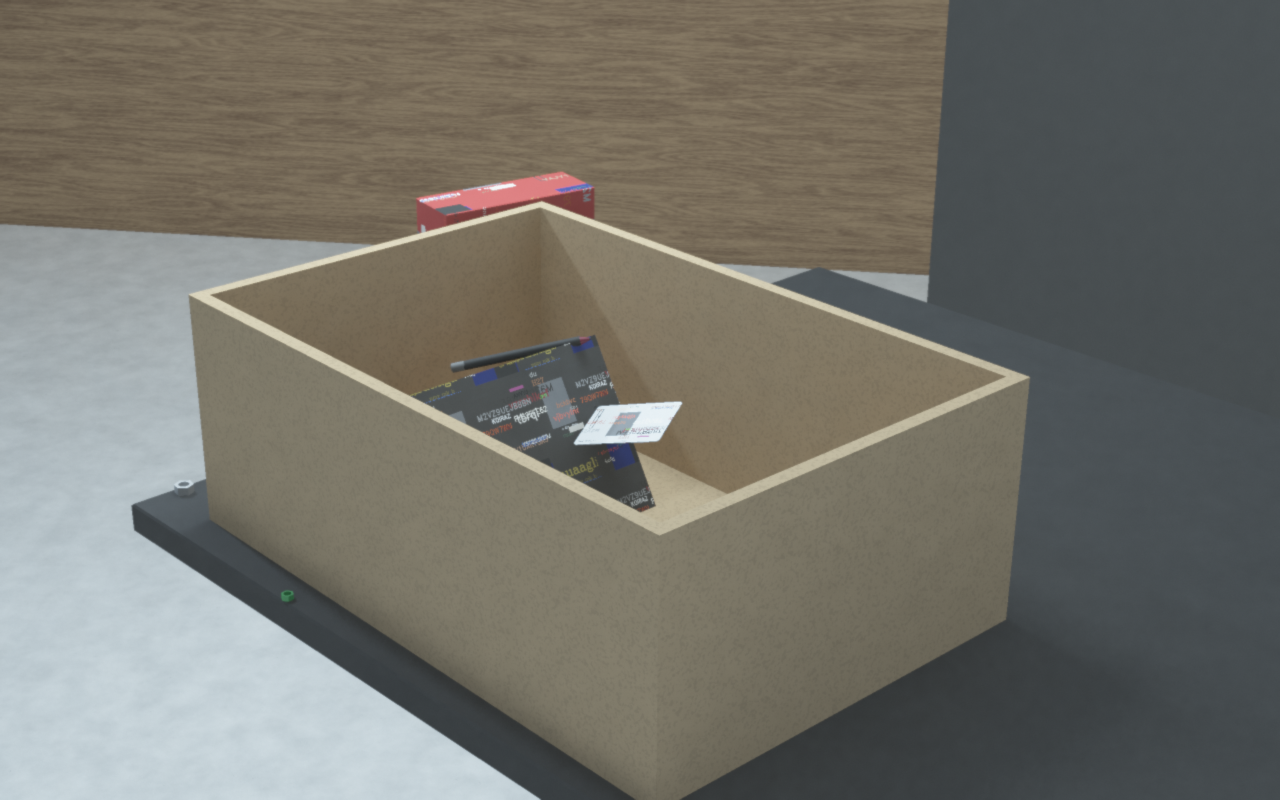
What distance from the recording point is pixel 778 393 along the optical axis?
5.540 ft

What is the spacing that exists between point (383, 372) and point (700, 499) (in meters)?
0.326

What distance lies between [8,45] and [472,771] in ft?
9.370

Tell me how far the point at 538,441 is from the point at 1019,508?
46.9cm

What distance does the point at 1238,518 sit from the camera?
5.732 ft

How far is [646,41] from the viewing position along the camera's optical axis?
4.559m

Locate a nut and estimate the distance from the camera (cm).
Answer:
[184, 488], 177.0 cm

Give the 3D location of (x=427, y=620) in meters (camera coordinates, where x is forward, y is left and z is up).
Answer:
(1.489, 0.168, -0.174)

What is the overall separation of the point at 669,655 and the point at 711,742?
0.326 feet

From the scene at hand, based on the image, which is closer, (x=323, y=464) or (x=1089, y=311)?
(x=323, y=464)

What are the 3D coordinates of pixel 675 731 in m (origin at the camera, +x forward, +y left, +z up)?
(1.314, -0.025, -0.231)

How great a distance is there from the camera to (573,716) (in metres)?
1.372

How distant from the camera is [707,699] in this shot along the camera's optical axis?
132.8cm

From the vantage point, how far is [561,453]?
64.16 inches

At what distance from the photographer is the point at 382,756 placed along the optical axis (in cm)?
277.7

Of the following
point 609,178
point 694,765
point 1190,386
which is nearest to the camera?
point 694,765

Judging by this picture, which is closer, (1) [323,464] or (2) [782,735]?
(2) [782,735]

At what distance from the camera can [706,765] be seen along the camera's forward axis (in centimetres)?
135.1
